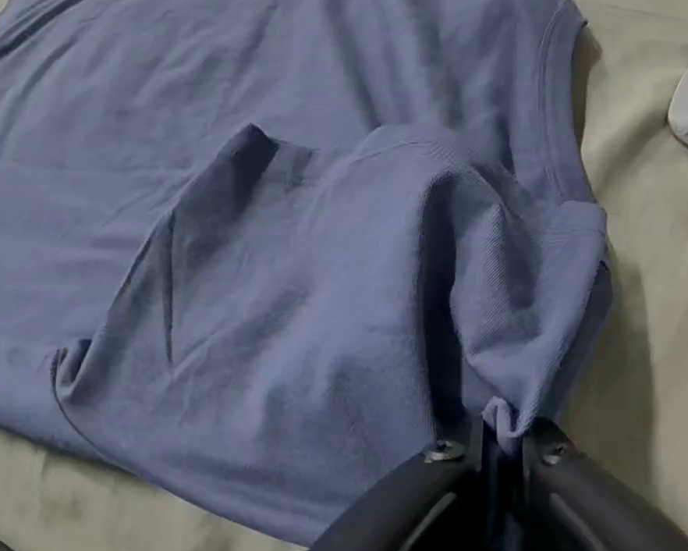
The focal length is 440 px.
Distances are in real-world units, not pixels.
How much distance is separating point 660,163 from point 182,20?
34.4 cm

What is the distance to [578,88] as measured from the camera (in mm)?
209

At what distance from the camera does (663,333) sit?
0.148m

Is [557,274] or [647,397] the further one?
[647,397]

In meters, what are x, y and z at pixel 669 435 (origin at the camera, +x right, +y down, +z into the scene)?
(0.120, 0.067, 0.132)

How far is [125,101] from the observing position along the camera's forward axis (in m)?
0.267

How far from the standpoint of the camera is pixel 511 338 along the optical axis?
10.9 centimetres

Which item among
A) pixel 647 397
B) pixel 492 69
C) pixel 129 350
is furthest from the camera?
pixel 492 69

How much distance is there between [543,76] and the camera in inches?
7.90

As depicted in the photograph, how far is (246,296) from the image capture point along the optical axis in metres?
0.178

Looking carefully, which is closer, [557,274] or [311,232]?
[557,274]

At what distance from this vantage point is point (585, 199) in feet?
0.567

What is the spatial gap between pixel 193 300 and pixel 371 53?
170mm

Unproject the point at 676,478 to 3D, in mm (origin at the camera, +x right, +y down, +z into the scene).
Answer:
(119, 84, 125)

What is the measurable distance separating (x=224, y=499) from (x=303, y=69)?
0.726 feet

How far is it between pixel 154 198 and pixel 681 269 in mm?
260

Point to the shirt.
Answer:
(242,124)

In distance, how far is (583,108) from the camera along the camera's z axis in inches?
8.02
